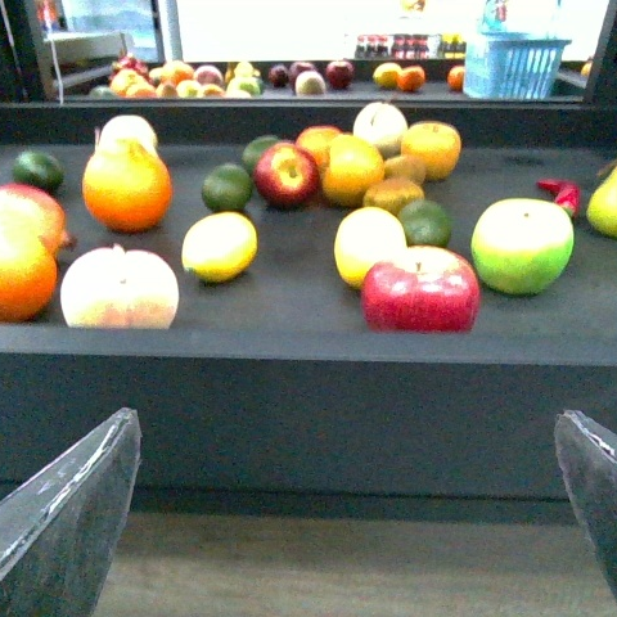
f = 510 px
Which direction, left or right, is a sideways-moving arm going if it passes over the pale peach @ <120, 289> before the green apple @ <521, 246>?
right
Would pulling the pale peach @ <120, 289> toward the green apple @ <521, 246> mean dragging it to the left in the image?
no
